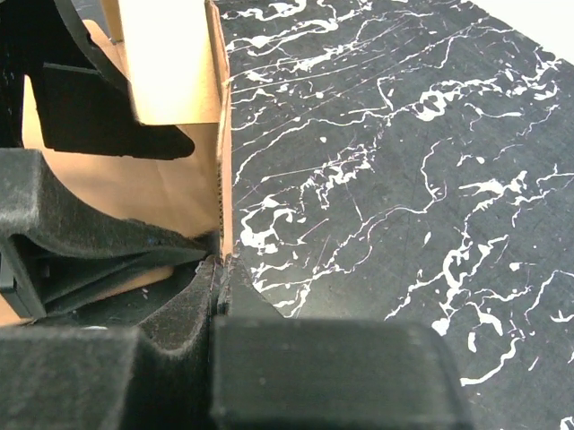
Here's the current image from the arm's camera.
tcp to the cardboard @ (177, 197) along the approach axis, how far 0.091 metres.
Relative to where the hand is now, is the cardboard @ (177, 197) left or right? Left.
